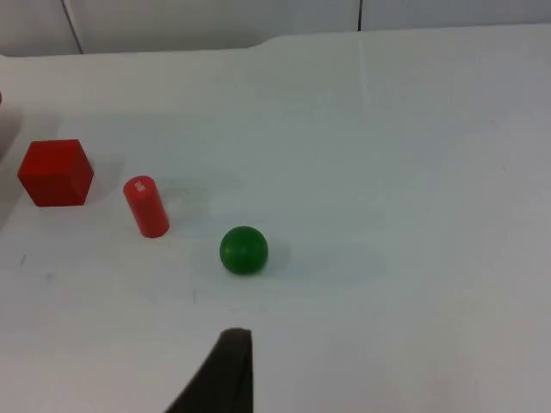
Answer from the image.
distance from camera to the red cylinder at pixel [147, 207] (mm): 480
distance from camera to the red cube at pixel [56, 172] (mm): 510
distance from camera to the green ball at pixel [243, 249] (mm): 456
distance from camera to the surface at [367, 165] (mm): 563
distance from camera to the surface at [525, 246] (mm): 482
distance from camera to the surface at [277, 172] (mm): 564
